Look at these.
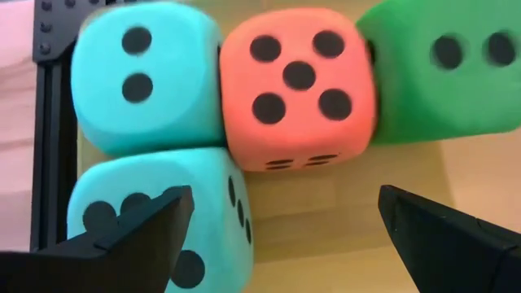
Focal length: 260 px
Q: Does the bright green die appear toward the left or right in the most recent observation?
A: right
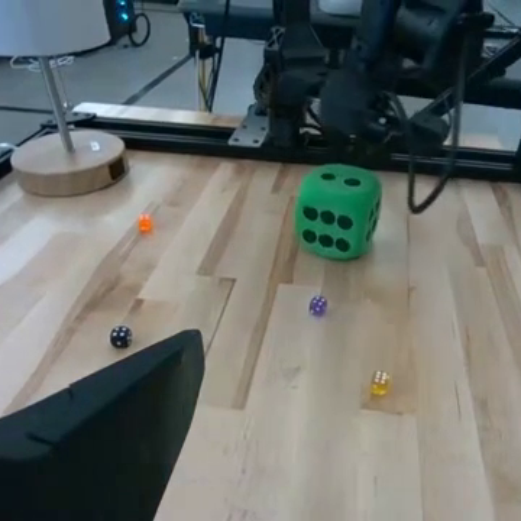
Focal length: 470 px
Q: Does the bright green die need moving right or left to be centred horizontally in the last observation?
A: left
